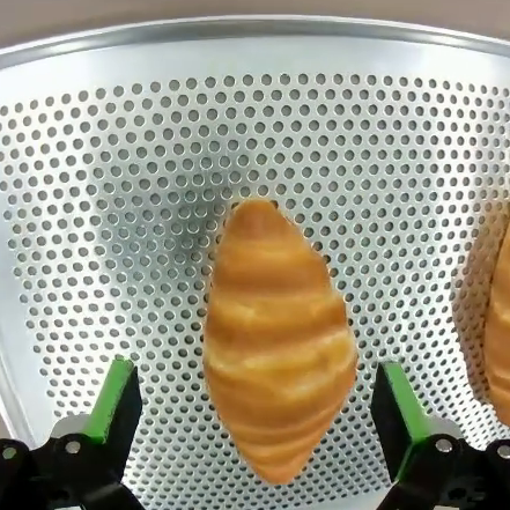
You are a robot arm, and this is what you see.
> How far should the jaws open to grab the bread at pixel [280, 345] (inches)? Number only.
2.5
